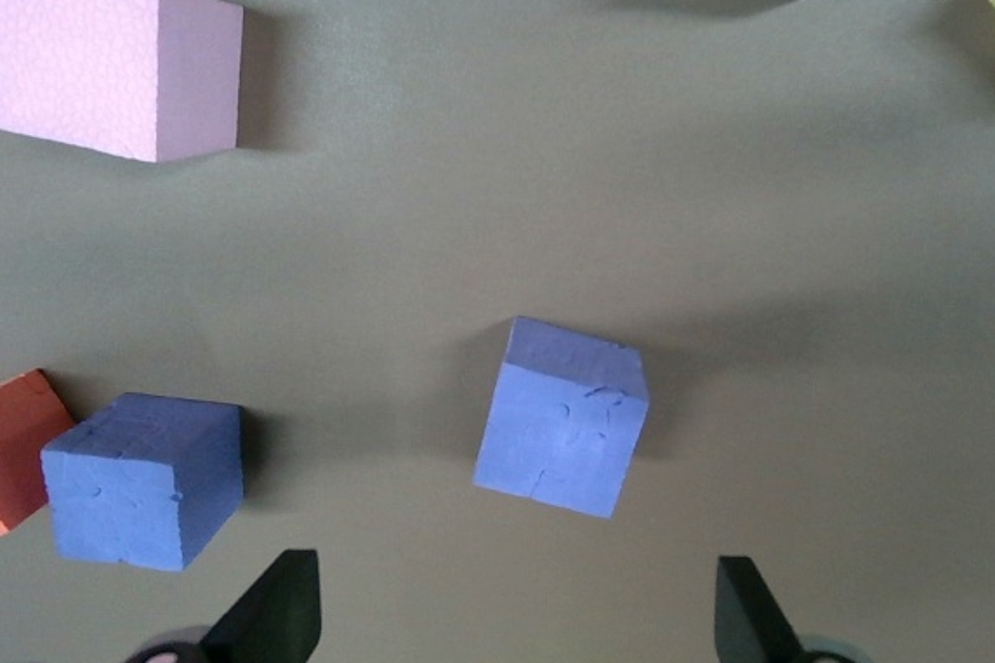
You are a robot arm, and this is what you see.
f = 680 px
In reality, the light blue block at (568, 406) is 6.1cm wide.
